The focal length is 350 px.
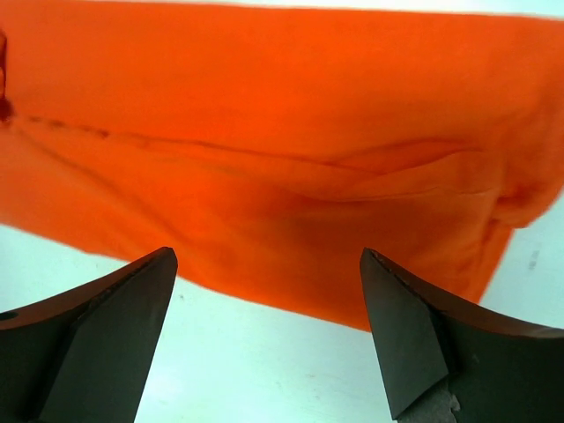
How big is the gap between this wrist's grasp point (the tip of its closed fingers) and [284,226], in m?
0.097

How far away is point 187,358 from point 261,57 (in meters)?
0.267

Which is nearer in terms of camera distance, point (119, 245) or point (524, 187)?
point (524, 187)

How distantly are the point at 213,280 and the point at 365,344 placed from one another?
12.9 cm

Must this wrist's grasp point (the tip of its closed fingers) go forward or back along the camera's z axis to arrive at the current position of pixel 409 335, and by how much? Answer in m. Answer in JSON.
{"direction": "back", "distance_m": 0.055}

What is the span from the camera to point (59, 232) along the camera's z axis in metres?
0.318

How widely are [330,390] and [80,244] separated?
25.7cm

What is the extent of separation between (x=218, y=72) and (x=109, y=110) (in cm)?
9.7

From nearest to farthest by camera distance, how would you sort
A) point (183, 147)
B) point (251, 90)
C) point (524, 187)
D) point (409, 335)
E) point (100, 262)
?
point (409, 335)
point (524, 187)
point (251, 90)
point (183, 147)
point (100, 262)

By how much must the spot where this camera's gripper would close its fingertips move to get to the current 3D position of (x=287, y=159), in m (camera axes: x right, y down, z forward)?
(0.010, -0.055, 0.083)

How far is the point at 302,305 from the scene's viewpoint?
0.866 feet

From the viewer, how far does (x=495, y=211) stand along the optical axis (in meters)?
0.202

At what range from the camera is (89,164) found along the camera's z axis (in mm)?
281

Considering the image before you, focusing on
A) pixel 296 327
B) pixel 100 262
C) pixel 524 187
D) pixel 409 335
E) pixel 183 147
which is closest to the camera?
pixel 409 335

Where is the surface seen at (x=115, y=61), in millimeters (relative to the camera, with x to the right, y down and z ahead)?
(-121, -113, 248)

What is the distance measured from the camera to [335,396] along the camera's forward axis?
0.286m

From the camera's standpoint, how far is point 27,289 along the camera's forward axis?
1.185ft

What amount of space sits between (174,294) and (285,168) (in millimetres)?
156

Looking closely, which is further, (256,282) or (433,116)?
(256,282)

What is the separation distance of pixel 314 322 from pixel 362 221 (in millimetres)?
93

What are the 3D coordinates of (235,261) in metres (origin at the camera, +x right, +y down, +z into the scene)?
(-0.036, 0.034, 0.264)

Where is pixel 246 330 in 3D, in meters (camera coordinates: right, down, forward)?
(-0.030, 0.097, 0.292)

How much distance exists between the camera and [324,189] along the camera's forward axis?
9.08 inches

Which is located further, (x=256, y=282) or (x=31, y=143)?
(x=31, y=143)

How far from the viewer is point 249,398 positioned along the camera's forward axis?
1.035 feet

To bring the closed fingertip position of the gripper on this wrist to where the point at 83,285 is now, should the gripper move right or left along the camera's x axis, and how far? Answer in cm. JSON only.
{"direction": "left", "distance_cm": 5.0}

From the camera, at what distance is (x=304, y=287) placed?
0.258 m
